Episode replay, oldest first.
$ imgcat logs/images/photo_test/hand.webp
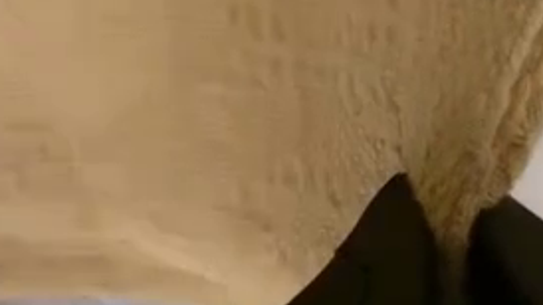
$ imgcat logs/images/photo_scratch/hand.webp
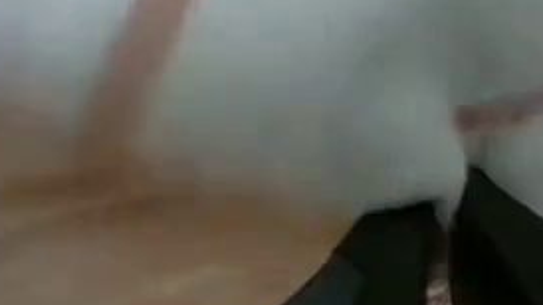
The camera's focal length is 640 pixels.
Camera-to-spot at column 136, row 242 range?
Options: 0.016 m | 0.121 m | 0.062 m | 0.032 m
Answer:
0.121 m
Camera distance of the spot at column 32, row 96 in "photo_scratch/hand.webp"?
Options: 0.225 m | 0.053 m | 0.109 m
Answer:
0.109 m
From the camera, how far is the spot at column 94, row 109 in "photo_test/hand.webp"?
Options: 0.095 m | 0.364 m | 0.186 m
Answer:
0.186 m
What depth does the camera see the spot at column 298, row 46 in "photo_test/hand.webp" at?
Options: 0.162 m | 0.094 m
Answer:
0.162 m
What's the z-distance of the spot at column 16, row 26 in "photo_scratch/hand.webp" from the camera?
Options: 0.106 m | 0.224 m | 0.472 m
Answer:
0.106 m
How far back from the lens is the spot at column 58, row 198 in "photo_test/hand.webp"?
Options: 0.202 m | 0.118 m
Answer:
0.202 m
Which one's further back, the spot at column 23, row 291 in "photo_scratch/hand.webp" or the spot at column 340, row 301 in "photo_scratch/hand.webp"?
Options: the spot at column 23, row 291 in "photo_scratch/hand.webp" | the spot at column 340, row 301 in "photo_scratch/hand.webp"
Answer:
the spot at column 23, row 291 in "photo_scratch/hand.webp"
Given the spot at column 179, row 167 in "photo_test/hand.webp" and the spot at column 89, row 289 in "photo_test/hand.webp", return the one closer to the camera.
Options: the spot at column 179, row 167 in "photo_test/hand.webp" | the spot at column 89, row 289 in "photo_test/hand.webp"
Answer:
the spot at column 179, row 167 in "photo_test/hand.webp"
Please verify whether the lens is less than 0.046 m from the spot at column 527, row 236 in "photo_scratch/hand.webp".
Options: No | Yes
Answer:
No
